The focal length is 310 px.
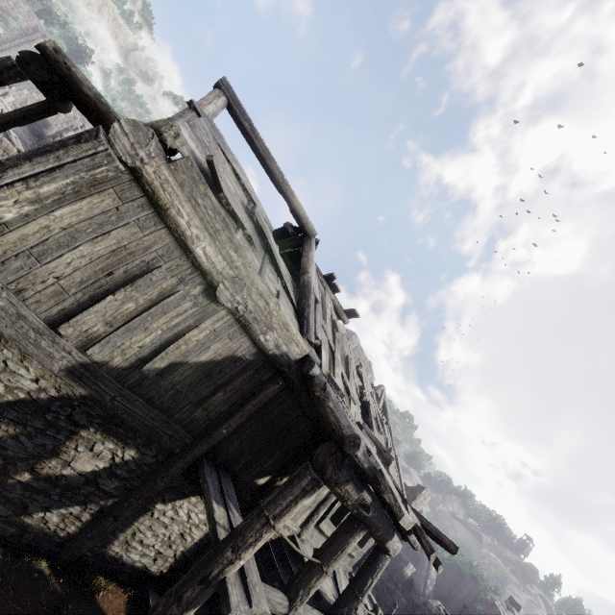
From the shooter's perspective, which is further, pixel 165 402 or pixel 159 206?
pixel 165 402

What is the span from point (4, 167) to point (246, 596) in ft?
20.5

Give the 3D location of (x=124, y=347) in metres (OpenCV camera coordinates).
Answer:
(-2.82, 0.61, 4.74)

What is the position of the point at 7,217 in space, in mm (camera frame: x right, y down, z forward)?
(-3429, -1026, 3512)

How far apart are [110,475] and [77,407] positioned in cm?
150

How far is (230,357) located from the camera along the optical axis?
5.85m

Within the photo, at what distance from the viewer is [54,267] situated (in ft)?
13.2

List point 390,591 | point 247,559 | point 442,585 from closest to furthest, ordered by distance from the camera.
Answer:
1. point 247,559
2. point 390,591
3. point 442,585

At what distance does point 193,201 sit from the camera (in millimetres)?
4641

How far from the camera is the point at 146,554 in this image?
621 cm

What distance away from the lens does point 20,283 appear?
3.89 metres

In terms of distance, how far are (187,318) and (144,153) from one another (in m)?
2.49

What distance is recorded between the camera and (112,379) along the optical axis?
477 cm

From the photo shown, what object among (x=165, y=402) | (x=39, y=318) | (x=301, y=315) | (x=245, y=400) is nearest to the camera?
(x=39, y=318)

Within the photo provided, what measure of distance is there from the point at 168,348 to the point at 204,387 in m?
1.14

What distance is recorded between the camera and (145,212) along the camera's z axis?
173 inches

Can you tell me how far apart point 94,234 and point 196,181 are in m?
1.58

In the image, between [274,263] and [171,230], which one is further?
[274,263]

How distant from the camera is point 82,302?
4293 mm

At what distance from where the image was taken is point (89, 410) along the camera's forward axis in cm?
477

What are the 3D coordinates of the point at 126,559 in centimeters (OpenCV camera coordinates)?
(-353, 491, 598)

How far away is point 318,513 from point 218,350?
630 cm

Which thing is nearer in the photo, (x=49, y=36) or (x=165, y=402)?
(x=165, y=402)
